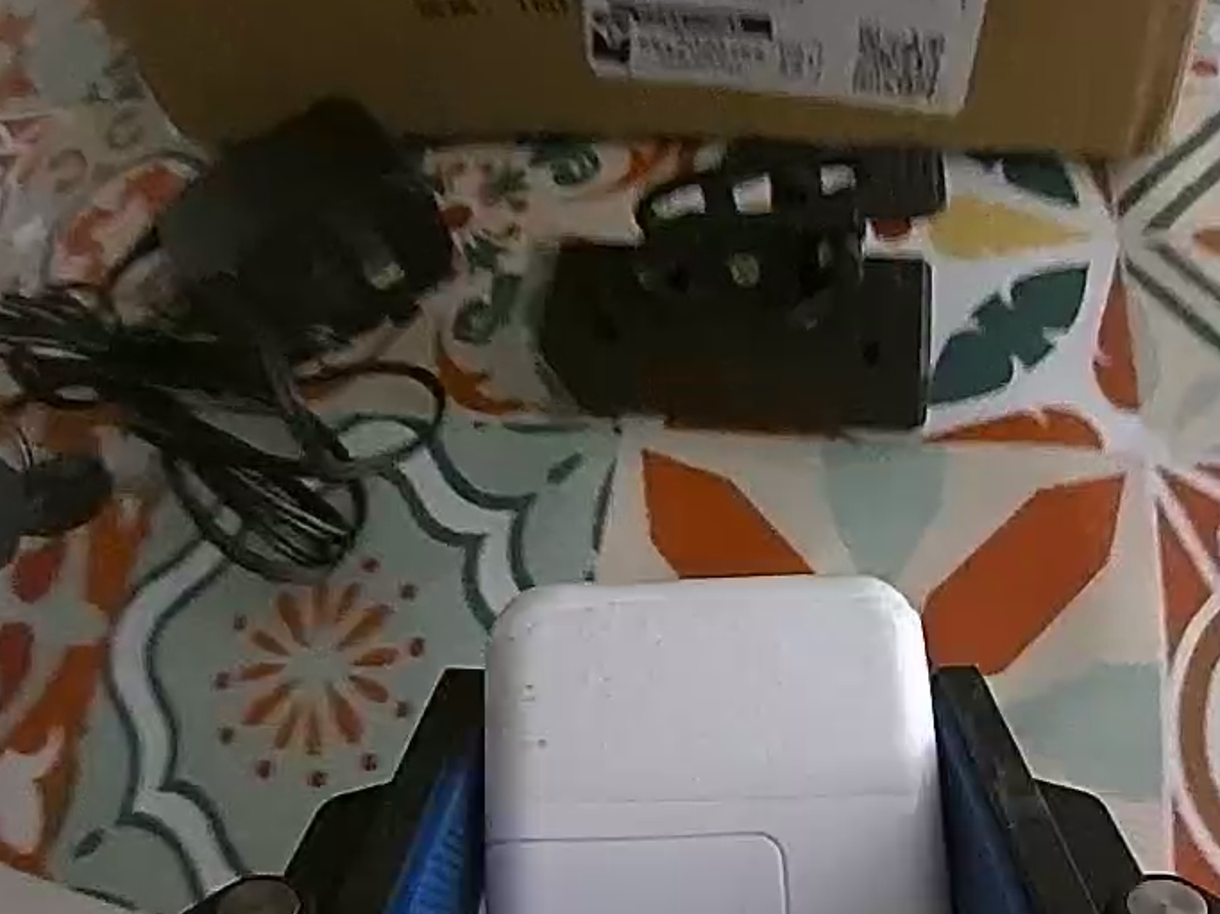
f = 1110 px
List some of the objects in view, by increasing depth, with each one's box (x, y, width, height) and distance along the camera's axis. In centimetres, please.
black plastic bracket: [538, 234, 392, 199], 17.8 cm
black power adapter: [156, 100, 297, 261], 19.6 cm

